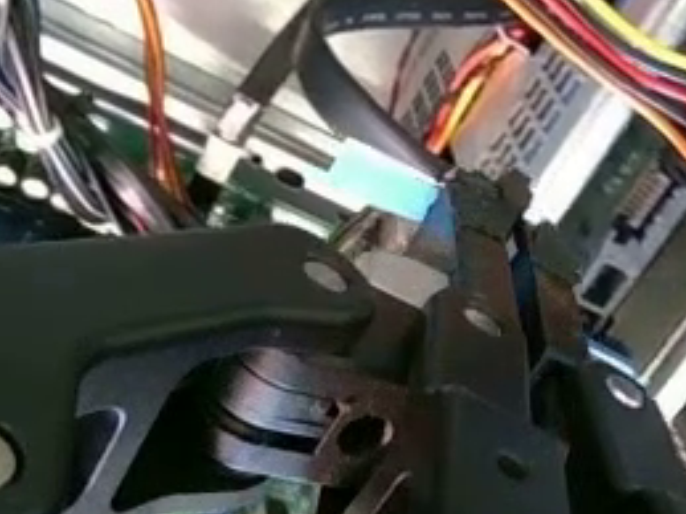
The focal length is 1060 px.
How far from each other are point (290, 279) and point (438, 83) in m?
0.16

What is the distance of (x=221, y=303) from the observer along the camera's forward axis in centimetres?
10.0

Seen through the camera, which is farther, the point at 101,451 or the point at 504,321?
the point at 504,321

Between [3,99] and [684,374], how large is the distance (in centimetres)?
15.8

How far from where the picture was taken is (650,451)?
112mm

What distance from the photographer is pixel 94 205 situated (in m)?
0.26

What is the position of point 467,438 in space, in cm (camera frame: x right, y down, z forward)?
(1.1, 1.6, 9.2)

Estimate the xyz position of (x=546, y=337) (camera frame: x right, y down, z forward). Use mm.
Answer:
(26, 10, 130)

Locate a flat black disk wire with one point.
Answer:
(340,17)

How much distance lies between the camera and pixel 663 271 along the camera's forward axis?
18.0 centimetres

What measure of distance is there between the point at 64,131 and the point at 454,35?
9.7 centimetres

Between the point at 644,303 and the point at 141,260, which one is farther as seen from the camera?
the point at 644,303

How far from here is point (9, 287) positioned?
3.51 inches

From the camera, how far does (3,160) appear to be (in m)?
0.31

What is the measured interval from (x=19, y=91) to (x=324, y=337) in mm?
147

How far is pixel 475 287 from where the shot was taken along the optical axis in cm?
13.1

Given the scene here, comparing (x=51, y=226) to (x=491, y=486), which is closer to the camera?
(x=491, y=486)

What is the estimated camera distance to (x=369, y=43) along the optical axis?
312 millimetres
